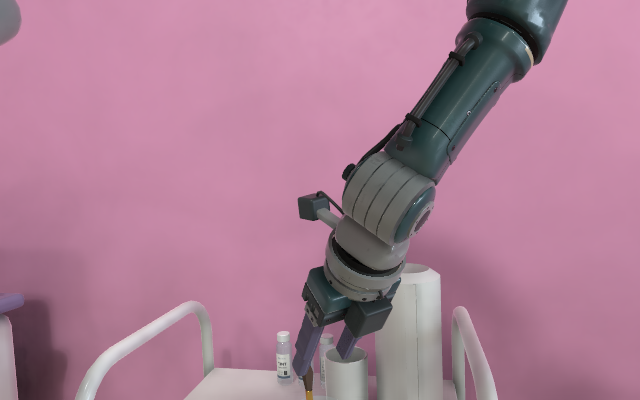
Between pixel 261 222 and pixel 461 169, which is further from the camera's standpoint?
pixel 261 222

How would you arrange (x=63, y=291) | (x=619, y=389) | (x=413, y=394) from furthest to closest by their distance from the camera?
(x=63, y=291) > (x=619, y=389) > (x=413, y=394)

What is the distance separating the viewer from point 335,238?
374 mm

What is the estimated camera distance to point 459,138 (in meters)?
0.326

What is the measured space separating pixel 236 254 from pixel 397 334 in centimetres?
44.4

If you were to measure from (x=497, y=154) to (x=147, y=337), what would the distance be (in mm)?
681

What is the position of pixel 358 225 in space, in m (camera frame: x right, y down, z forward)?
(0.031, 0.021, 0.361)

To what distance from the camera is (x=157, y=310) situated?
1040mm

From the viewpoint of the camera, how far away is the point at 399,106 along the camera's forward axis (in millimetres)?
867

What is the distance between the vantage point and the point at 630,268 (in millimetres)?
789

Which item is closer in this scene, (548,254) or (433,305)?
(433,305)

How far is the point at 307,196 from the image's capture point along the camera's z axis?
0.439 metres

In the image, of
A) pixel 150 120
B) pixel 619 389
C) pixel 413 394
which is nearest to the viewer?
pixel 413 394

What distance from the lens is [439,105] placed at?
32.4 centimetres

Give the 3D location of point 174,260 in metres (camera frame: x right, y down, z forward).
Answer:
(-0.333, 0.138, 1.018)

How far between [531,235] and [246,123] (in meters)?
0.607

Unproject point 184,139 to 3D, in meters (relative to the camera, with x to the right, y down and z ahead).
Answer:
(-0.301, -0.134, 0.988)

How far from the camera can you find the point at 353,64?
0.883 metres

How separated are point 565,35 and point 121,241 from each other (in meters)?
1.017

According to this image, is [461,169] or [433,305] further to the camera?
[461,169]

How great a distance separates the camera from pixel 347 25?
88.0cm

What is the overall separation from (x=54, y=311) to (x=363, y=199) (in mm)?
1089

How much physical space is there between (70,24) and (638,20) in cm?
116.4
